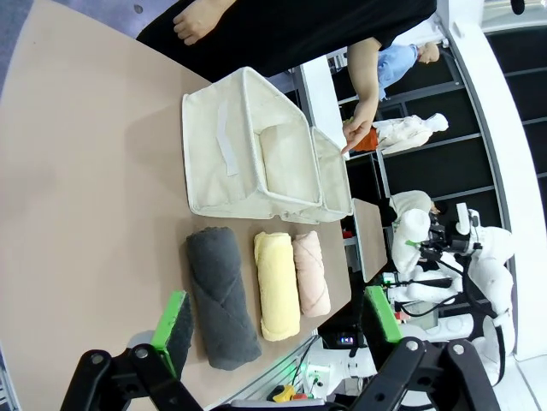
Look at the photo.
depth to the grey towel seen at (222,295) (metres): 0.42
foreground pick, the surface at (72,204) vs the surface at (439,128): surface at (72,204)
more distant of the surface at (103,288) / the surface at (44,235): surface at (103,288)
